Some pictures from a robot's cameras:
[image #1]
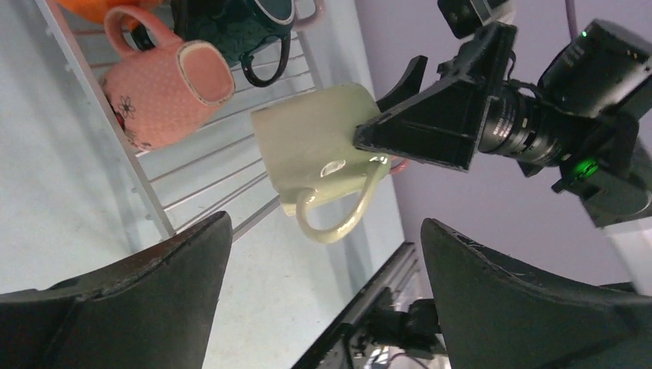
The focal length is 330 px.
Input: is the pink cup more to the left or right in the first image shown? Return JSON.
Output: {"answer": "left"}
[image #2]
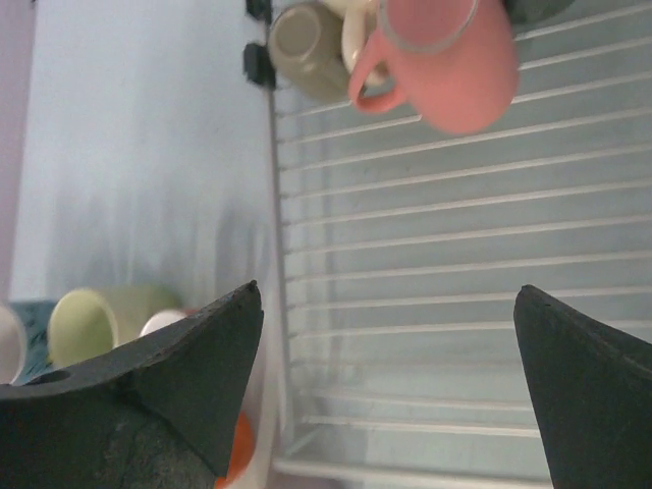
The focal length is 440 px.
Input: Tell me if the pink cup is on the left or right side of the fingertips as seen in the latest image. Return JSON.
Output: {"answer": "right"}
